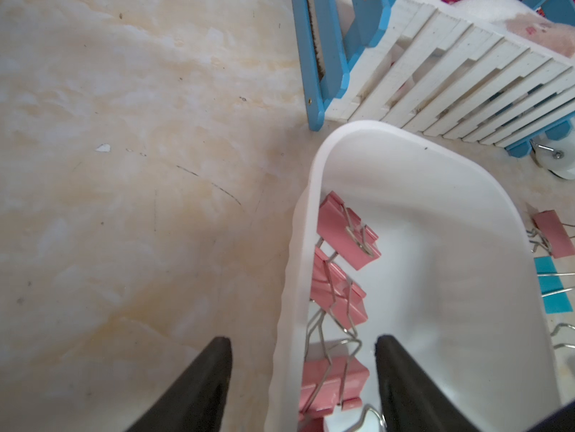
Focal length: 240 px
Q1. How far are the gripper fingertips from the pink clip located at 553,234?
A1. 35.4 centimetres.

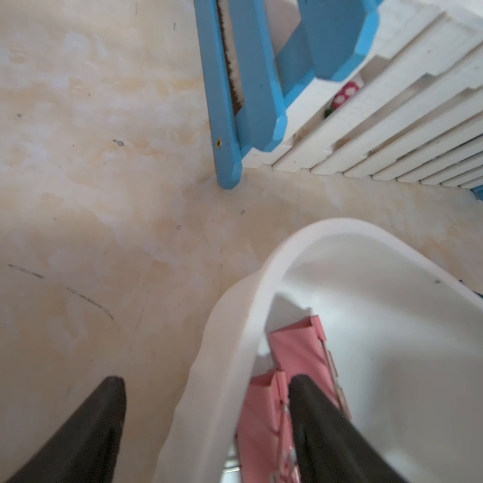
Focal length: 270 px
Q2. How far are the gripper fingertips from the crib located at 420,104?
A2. 16.2 centimetres.

